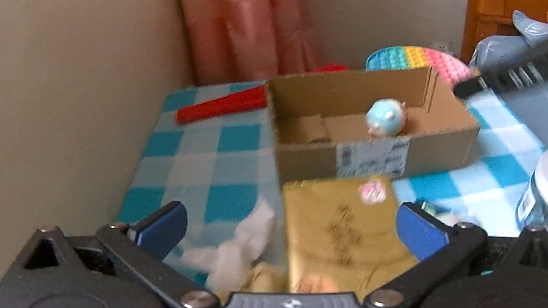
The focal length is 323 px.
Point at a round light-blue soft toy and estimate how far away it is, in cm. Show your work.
Pixel: (385, 117)
Edges: (366, 117), (406, 117)
Span in the image = 406 - 366 = 40 px
Actual span ≈ 4.8 cm
Distance = focal length * actual span / span in the image = 323 * 4.8 / 40 = 38.8 cm
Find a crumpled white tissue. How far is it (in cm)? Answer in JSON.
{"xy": [238, 248], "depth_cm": 23.3}
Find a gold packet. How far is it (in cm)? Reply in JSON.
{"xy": [339, 235], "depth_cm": 21.8}
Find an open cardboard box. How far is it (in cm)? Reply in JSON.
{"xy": [309, 157], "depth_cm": 29.7}
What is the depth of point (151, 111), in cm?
44.9
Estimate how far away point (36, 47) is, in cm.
19.8
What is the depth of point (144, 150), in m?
0.410
